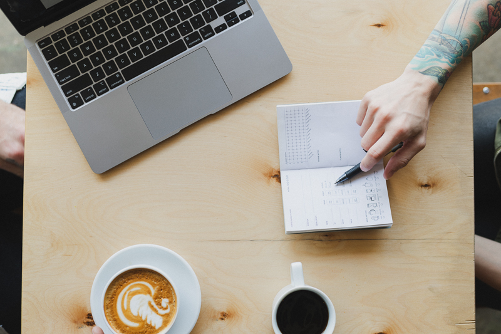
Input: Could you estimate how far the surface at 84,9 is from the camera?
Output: 570 mm
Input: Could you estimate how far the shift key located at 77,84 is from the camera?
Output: 570 mm
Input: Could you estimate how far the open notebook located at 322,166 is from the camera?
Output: 586 mm
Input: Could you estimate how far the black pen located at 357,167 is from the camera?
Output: 573 mm
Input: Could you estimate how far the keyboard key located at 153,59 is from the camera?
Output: 576 mm
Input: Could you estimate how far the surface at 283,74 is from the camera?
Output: 591 mm
